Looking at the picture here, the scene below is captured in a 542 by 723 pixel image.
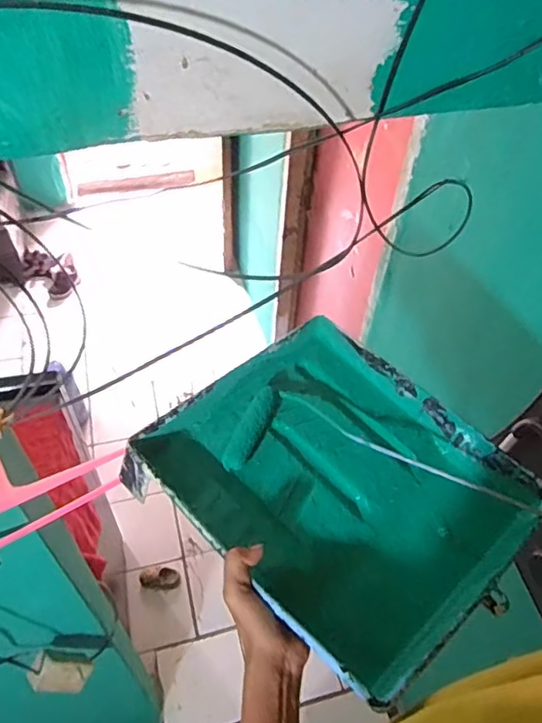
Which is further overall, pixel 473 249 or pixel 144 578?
pixel 144 578

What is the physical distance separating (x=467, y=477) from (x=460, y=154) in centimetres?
67.8

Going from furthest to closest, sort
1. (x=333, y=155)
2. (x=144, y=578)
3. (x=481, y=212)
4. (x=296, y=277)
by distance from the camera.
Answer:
(x=296, y=277), (x=144, y=578), (x=333, y=155), (x=481, y=212)

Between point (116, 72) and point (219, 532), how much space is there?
0.413m

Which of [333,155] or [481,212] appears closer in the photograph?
[481,212]

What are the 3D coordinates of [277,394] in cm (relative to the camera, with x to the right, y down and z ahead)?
(0.8, 3.8, 65.7)

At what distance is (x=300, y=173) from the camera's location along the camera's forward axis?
2207 millimetres

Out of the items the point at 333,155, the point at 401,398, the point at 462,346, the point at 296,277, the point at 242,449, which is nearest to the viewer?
the point at 242,449

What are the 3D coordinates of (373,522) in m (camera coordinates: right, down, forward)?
(0.107, 0.168, 0.595)

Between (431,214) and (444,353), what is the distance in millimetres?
311

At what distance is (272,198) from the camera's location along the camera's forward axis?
2.701 m

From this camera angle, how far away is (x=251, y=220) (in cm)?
286.8

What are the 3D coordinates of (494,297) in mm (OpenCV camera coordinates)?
(411, -118, 1043)

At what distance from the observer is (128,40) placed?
35.9 cm

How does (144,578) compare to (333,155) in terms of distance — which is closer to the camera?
(333,155)

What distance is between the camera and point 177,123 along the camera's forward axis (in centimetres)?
40.5

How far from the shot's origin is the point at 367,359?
27.35 inches

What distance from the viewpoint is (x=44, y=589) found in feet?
3.473

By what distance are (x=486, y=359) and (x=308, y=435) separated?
62.9 centimetres

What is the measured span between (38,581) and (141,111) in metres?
0.925

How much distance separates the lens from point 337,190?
210.1cm

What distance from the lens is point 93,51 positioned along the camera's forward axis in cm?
36.0

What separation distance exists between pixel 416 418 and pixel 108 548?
1.949 m
